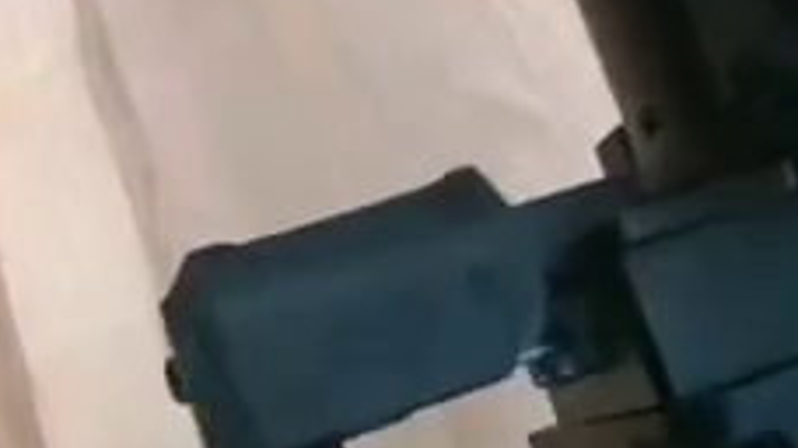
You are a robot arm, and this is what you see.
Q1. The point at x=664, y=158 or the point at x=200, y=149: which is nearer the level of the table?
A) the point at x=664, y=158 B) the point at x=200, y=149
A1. B

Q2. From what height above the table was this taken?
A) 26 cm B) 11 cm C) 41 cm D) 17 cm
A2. A

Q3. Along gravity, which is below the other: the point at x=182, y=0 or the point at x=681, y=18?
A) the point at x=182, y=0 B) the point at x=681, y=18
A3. A

